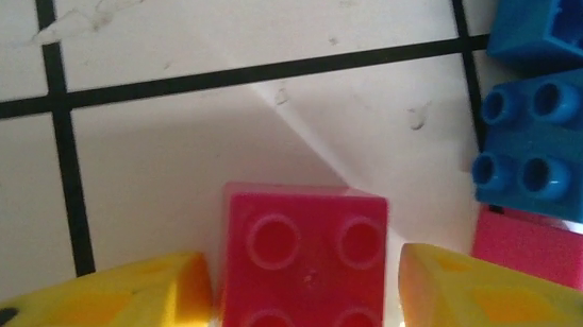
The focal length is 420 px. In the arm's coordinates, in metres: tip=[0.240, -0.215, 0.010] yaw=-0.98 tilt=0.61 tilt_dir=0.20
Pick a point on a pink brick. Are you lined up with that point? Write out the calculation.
Pink brick: pixel (301, 298)
Where the gripper would land if it went straight down: (297, 263)
Offset right in the image ~ -0.004 m
Offset up in the image ~ -0.004 m
Image right, in the arm's axes = (cos(yaw), sin(yaw)) = (cos(-0.98), sin(-0.98)) = (0.557, -0.830)
Image up, in the arm's axes = (-sin(yaw), cos(yaw)) = (0.830, 0.557)
Move = offset right * image right + offset up * image up = -0.004 * (0.557, -0.830) + (-0.004) * (0.830, 0.557) = (-0.006, 0.001) m
Target = tip + move = (0.240, -0.215) + (-0.006, 0.001) = (0.234, -0.214) m
Distance to move = sqrt((-0.006)**2 + 0.001**2) = 0.006 m
Lined up (within 0.02 m)? 0.006 < 0.02, so yes
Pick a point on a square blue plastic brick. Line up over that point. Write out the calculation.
Square blue plastic brick: pixel (556, 158)
Where the gripper would land if it went straight down: (297, 263)
Offset right in the image ~ 0.048 m
Offset up in the image ~ 0.023 m
Image right, in the arm's axes = (cos(yaw), sin(yaw)) = (cos(-0.98), sin(-0.98)) = (0.557, -0.830)
Image up, in the arm's axes = (-sin(yaw), cos(yaw)) = (0.830, 0.557)
Move = offset right * image right + offset up * image up = 0.048 * (0.557, -0.830) + 0.023 * (0.830, 0.557) = (0.046, -0.027) m
Target = tip + move = (0.240, -0.215) + (0.046, -0.027) = (0.286, -0.242) m
Distance to move = sqrt(0.046**2 + (-0.027)**2) = 0.053 m
Lined up before the move (within 0.02 m)? 0.053 >= 0.02, so no
